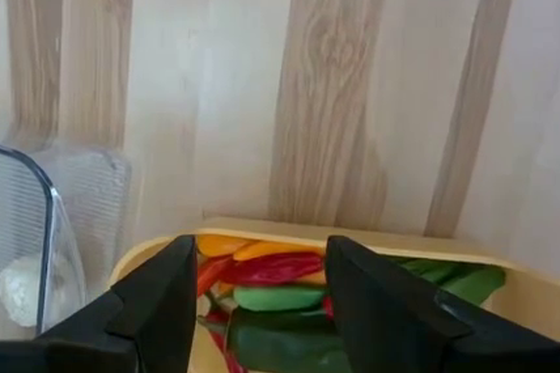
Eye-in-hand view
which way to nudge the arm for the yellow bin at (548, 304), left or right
right
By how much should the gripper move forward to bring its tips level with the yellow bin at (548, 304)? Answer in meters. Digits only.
0.057
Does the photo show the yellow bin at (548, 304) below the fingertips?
yes
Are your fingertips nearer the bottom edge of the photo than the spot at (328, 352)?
no
